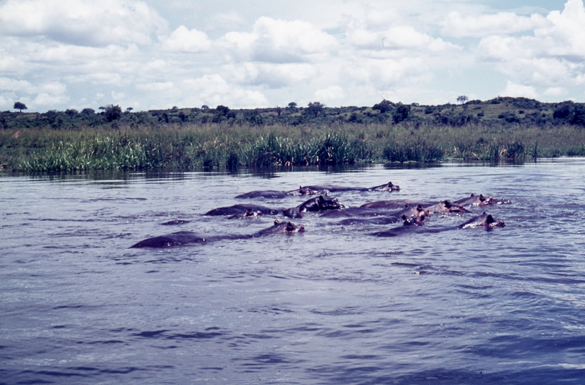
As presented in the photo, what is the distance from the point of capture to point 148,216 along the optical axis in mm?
13172

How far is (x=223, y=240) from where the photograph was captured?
10.1 meters

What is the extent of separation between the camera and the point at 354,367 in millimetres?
4566

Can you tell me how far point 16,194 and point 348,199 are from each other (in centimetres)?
943

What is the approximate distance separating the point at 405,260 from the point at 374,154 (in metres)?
27.1

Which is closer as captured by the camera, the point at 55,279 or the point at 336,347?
the point at 336,347

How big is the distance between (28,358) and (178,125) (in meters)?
33.0

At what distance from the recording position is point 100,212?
13.9 m

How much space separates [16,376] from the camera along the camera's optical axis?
177 inches

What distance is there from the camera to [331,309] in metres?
6.05

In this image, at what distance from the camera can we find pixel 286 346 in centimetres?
503

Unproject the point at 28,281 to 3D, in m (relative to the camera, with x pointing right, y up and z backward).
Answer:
(-3.14, -1.07, -7.36)

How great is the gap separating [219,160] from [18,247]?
21903mm

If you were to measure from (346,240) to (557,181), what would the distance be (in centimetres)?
1255

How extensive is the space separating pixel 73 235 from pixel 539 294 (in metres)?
7.73

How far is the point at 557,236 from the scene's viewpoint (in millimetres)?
10031

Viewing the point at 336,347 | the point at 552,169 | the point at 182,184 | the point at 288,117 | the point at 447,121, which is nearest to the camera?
the point at 336,347

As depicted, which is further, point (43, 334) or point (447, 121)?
point (447, 121)

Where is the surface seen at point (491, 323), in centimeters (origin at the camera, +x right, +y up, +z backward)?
(176, -116, -549)

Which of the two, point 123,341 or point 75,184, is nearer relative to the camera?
point 123,341

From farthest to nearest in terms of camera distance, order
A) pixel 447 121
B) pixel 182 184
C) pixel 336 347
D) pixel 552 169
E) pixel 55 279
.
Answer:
pixel 447 121
pixel 552 169
pixel 182 184
pixel 55 279
pixel 336 347

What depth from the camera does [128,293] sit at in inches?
268

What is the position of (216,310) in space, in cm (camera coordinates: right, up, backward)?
(-74, -116, -608)
